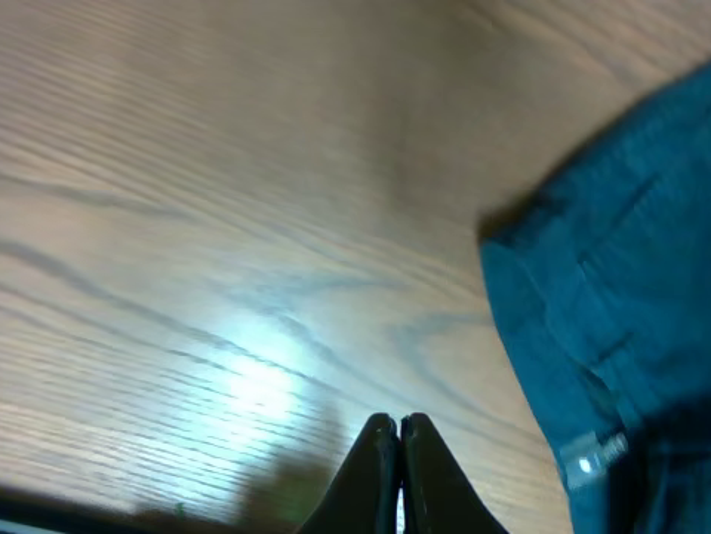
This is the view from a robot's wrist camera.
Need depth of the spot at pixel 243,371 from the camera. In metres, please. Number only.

0.327

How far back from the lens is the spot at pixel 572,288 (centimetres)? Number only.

32.6

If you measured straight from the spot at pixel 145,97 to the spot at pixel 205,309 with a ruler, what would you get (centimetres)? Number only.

13.9

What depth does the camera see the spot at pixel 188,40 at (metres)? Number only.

0.312

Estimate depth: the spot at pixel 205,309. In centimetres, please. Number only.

32.4

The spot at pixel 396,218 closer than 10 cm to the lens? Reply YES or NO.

NO

